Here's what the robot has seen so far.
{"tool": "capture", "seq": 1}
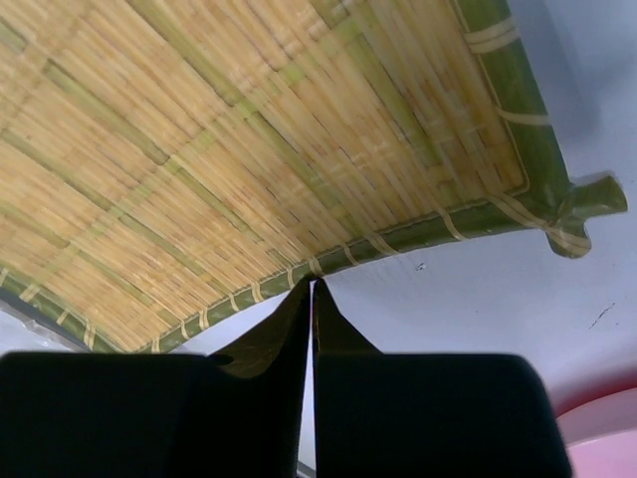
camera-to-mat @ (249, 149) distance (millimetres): 113
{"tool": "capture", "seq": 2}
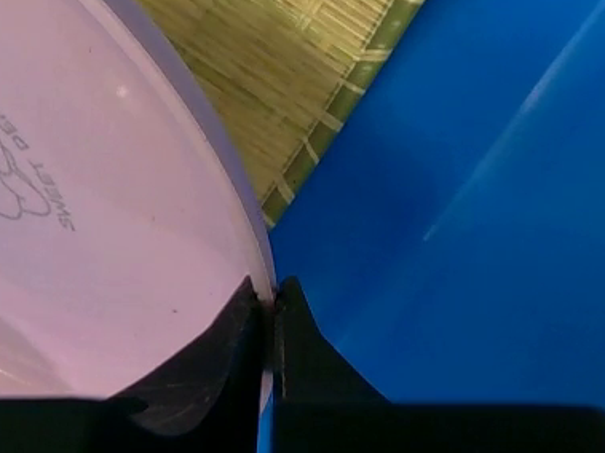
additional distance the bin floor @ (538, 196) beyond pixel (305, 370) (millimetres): 167
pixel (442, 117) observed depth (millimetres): 257
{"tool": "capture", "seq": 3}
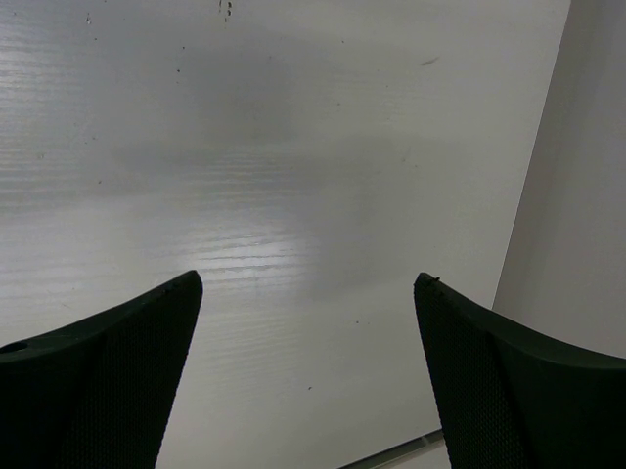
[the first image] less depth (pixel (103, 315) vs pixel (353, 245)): pixel (353, 245)
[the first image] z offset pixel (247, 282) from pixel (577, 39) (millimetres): 72
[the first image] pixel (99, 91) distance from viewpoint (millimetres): 106
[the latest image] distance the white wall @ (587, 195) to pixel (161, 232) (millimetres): 296
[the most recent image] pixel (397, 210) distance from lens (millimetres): 253
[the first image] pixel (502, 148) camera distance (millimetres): 103
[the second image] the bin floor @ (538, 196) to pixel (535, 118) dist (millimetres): 32
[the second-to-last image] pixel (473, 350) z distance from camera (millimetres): 246
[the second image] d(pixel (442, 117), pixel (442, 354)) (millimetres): 97
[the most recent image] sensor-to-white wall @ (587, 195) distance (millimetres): 285
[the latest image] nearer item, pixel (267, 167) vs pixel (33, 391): pixel (33, 391)
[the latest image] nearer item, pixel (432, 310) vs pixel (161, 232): pixel (432, 310)
